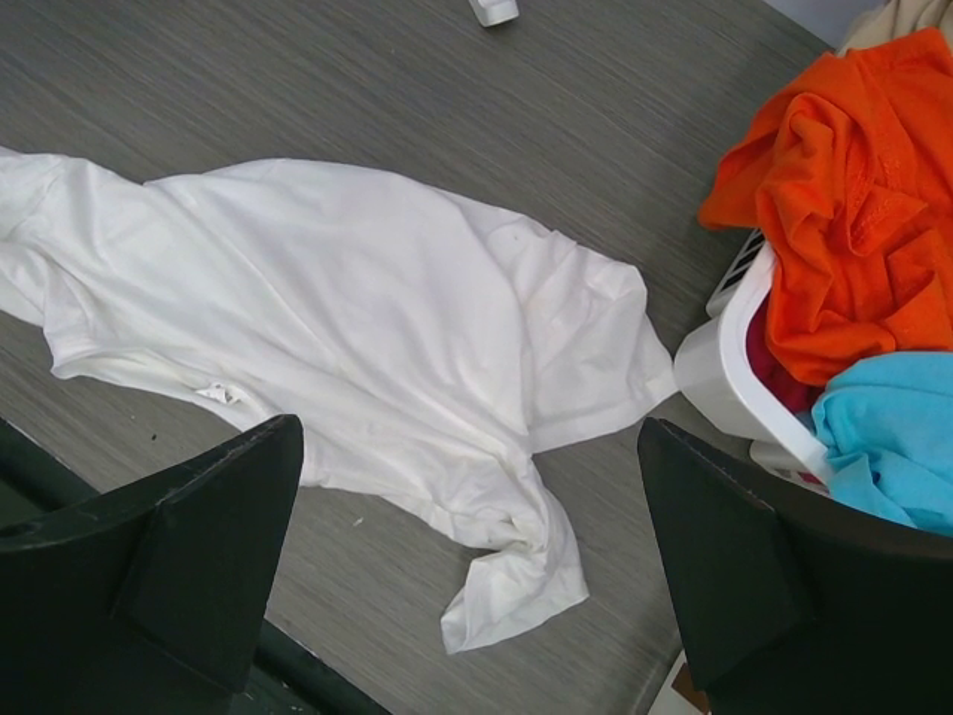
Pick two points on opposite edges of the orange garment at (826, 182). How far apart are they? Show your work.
Physical size ~ 20.0 cm
Endpoints: (826, 55), (826, 382)
Size in pixels = 382 - 55 = 327 px
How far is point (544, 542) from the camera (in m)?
0.412
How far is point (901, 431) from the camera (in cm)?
30.9
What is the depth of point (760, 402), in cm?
33.6
